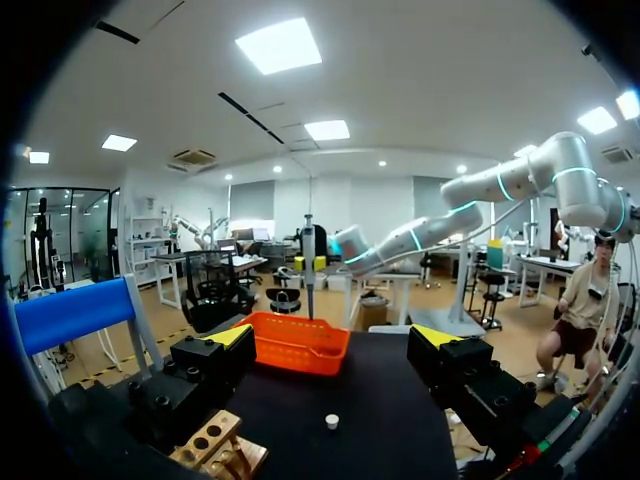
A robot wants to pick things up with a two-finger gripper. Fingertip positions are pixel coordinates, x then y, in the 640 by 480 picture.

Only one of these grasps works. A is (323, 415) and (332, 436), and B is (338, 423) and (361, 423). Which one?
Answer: A

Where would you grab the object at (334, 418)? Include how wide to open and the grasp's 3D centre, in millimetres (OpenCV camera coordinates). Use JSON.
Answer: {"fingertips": [[320, 424], [343, 425]], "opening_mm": 41, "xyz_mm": [4, 311, 280]}

